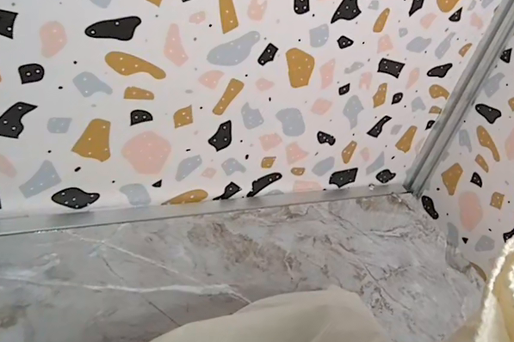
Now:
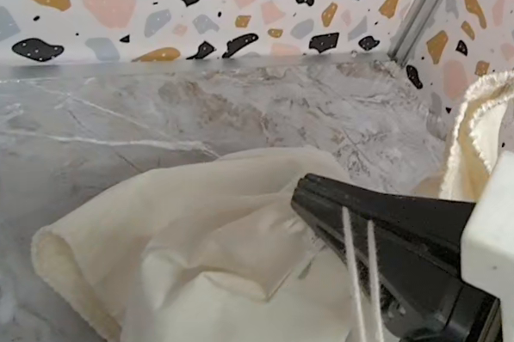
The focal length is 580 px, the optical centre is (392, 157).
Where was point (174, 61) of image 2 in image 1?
[201, 202]
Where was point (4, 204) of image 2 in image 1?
out of view
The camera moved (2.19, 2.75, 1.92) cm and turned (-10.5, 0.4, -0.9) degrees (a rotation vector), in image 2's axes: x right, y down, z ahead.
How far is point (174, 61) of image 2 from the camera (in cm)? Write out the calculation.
Same point in image 1: (201, 202)
Lens distortion: small, but non-square pixels can throw off triangulation
Depth ≈ 71.4 cm
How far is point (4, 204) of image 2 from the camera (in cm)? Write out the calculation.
Same point in image 1: out of view, so can't triangulate
Depth ≈ 49.1 cm
